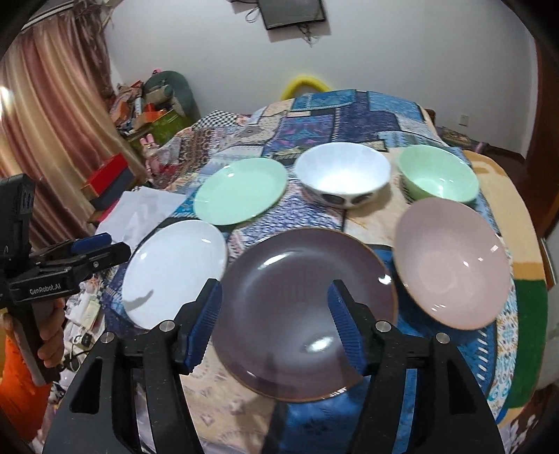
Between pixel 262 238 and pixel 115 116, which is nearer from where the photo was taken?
pixel 262 238

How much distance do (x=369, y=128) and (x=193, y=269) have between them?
21.99 inches

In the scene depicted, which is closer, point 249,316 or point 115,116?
point 249,316

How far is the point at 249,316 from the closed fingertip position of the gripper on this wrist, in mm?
106

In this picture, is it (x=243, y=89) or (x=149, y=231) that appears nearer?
(x=149, y=231)

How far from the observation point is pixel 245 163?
0.45 m

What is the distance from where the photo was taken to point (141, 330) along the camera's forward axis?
0.24m

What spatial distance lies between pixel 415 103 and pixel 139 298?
991 millimetres

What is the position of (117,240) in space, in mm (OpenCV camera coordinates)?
(-585, 32, 659)

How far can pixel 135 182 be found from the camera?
3.333 ft

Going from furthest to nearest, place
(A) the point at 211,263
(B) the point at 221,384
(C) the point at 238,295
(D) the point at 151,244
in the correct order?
1. (D) the point at 151,244
2. (A) the point at 211,263
3. (C) the point at 238,295
4. (B) the point at 221,384

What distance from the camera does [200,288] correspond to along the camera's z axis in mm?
269

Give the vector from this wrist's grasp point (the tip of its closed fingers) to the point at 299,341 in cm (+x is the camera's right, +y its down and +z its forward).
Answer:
(2.4, 6.9, 6.1)

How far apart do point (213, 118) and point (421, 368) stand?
1145mm

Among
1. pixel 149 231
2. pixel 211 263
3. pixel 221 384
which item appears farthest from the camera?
pixel 149 231

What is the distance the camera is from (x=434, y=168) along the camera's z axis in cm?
29.0

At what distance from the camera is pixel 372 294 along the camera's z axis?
7.55 inches

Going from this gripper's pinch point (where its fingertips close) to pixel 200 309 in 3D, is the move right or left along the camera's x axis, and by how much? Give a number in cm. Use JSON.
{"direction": "left", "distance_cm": 3.4}

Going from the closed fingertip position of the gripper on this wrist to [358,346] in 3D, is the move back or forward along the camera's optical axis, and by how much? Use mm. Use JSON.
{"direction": "back", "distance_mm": 59}

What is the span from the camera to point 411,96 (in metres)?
1.08

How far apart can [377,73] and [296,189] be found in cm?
139.4

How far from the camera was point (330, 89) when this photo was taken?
124.6 centimetres

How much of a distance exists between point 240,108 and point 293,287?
168.9cm

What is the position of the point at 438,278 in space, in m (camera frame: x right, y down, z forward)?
(0.190, 0.054, 0.192)

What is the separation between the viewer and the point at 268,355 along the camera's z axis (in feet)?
0.60

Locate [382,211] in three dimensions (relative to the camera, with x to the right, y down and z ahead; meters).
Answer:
(0.152, -0.030, 0.275)

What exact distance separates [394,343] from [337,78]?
1.61 meters
